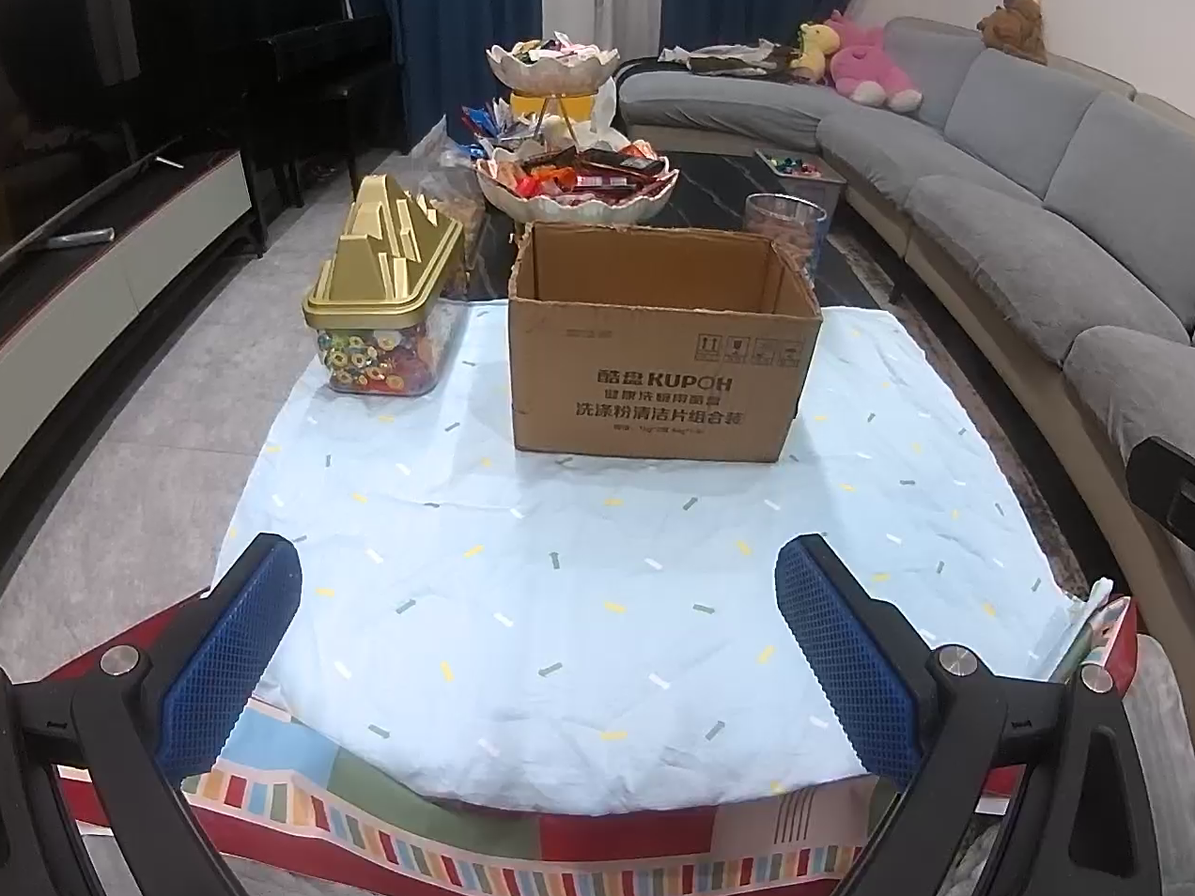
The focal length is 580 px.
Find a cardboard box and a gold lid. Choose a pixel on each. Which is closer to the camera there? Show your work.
Cardboard box: at (646, 340), depth: about 41.1 cm
Gold lid: at (395, 246), depth: about 53.0 cm
Comparison: 41.1 < 53.0
Closer: cardboard box
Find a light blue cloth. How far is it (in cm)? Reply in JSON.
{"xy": [552, 632], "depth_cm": 36.2}
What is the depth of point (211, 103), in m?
1.544
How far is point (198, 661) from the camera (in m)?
0.067
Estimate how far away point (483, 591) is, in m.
0.390
